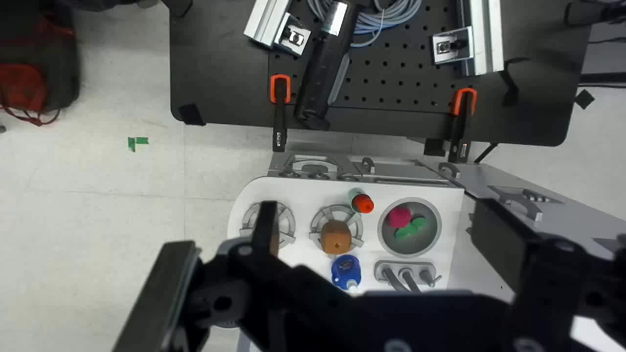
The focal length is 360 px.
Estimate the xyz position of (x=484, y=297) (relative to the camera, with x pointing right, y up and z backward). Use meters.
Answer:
(0.046, -0.033, -0.096)

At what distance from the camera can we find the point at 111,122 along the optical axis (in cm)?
127.3

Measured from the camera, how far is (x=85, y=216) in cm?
135.2

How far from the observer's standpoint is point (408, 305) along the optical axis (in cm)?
9.2

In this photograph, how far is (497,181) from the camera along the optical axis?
994mm

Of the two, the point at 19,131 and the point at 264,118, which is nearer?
the point at 264,118

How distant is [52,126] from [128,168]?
0.953ft

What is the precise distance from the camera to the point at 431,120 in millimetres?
545

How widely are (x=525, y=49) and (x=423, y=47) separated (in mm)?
147

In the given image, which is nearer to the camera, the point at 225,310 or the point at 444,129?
the point at 225,310

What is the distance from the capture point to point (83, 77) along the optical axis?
1233 mm

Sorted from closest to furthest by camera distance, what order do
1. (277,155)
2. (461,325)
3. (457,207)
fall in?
(461,325)
(457,207)
(277,155)

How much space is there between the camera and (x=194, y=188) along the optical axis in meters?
1.345

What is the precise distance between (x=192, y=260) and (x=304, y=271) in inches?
1.42

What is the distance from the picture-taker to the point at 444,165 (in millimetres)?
1102

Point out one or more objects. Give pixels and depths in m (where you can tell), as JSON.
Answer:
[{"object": "brown plush toy", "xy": [336, 237], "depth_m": 0.848}, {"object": "stove", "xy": [369, 252], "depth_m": 0.927}, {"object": "burner ring", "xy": [353, 219]}, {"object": "blue bottle", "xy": [345, 269], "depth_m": 0.891}]

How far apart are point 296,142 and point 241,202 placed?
0.485 metres

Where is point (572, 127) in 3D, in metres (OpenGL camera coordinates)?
(0.963, 0.181, -1.329)
